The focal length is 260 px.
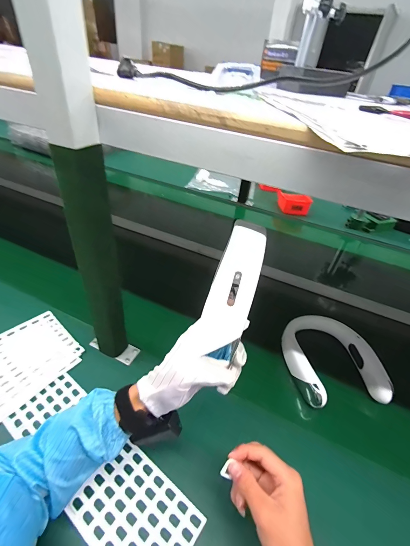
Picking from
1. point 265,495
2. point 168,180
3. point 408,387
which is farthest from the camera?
point 168,180

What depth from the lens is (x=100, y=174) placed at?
12.92 inches

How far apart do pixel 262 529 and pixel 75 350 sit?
0.418 metres

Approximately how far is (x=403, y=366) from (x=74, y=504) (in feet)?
3.898

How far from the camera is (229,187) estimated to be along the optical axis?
1.318 meters

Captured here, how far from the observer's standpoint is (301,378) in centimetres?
51.0

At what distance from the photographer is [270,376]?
62.7 centimetres

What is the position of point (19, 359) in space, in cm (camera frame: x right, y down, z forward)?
(-34.8, 16.2, 48.9)

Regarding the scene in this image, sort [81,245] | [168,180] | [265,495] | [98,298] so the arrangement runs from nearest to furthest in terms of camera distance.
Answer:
[265,495]
[81,245]
[98,298]
[168,180]

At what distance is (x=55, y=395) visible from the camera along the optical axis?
1.508 feet

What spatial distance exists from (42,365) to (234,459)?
0.389 metres

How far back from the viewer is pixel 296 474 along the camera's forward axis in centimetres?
28.9

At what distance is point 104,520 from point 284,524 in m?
0.236

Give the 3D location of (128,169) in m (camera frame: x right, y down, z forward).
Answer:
(-0.404, -0.551, 1.379)

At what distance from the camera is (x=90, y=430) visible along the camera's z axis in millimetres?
311

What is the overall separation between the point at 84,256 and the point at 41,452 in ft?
0.822

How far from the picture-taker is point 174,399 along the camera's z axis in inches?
12.35

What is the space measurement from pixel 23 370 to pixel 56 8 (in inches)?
20.39

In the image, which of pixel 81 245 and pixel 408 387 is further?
pixel 408 387

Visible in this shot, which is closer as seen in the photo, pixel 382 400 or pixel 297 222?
pixel 382 400

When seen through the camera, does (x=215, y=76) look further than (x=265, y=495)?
Yes

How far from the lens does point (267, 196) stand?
1347 millimetres

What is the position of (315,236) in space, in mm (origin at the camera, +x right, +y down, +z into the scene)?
(498, -164, 1176)
